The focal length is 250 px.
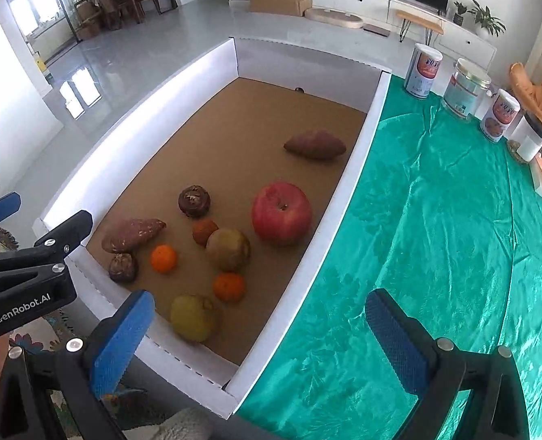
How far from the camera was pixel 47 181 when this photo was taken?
1.16 m

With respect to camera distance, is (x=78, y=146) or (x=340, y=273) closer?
(x=340, y=273)

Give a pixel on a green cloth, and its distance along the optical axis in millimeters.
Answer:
(457, 244), 288 millimeters

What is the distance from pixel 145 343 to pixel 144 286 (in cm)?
12.7

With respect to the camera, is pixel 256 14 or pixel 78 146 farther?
pixel 256 14

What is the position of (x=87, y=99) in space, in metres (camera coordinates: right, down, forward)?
(-1.606, -1.071, 1.574)

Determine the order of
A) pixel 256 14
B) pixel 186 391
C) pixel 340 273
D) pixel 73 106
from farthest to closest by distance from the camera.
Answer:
pixel 256 14 > pixel 73 106 > pixel 340 273 > pixel 186 391

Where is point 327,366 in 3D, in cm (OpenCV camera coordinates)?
(6.3, 15.8, 23.2)

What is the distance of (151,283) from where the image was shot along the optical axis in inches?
11.03

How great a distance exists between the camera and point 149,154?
365 mm

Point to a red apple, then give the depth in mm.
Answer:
(281, 213), 259 mm

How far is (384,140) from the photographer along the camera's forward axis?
1.237 feet

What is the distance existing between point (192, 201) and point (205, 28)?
8.754 ft

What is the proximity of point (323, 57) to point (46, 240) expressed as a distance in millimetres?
451

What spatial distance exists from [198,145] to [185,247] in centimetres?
17.3

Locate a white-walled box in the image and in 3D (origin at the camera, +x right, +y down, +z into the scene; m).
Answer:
(360,151), at (0.092, -0.070, 0.239)

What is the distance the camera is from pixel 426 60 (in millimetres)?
358

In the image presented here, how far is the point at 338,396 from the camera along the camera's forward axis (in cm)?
21.5

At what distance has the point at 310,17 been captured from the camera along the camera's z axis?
1.92 m

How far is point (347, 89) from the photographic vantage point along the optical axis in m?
0.39
